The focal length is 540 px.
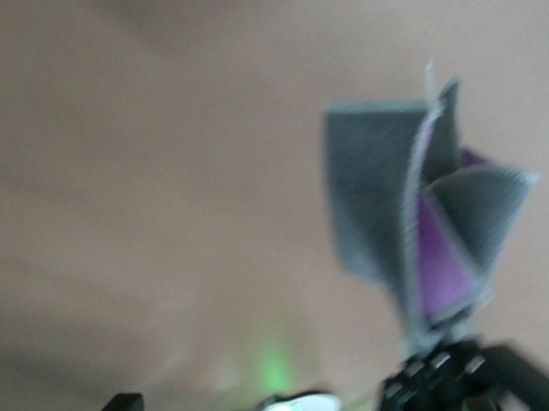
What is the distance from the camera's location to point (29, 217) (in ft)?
2.01

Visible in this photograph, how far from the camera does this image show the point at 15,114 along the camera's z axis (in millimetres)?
534

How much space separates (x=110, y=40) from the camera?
19.90 inches

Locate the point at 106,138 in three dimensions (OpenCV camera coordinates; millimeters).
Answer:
(-168, -67, 569)

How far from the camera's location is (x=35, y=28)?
1.598ft

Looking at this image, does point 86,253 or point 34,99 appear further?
point 86,253

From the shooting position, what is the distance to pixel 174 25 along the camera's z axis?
507 mm

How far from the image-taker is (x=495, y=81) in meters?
0.61

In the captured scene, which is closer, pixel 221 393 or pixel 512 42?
pixel 512 42

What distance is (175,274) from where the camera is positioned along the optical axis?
28.26 inches

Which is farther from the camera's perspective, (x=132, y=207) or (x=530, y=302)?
(x=530, y=302)

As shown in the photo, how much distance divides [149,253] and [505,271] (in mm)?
582

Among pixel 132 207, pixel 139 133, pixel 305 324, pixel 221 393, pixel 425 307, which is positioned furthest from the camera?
pixel 221 393

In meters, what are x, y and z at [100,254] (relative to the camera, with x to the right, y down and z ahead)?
(-0.205, 0.060, 0.669)

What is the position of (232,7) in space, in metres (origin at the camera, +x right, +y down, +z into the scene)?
(-0.037, -0.181, 0.506)

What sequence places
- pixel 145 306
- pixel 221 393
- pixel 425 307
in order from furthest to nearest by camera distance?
pixel 221 393
pixel 145 306
pixel 425 307

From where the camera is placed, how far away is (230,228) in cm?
68.4

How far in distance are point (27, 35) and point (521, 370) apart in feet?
1.53

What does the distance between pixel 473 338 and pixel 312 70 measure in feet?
1.15

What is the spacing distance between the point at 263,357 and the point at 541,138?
0.55m

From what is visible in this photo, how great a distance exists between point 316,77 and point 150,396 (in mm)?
602

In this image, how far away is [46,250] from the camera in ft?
2.13

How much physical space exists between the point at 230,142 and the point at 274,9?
153 mm
